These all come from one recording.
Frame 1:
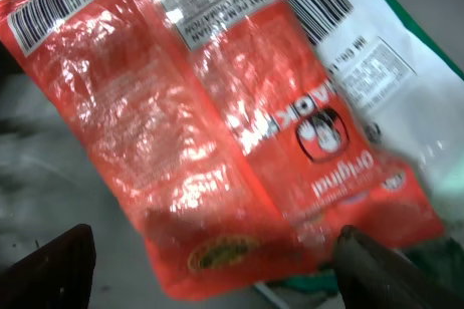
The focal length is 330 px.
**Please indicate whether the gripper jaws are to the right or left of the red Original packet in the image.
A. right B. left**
A

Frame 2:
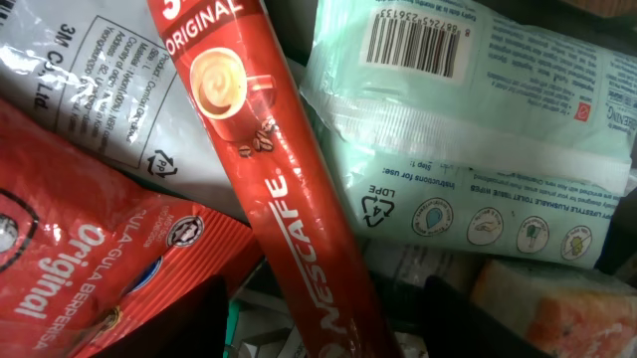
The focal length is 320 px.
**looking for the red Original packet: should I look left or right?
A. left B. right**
A

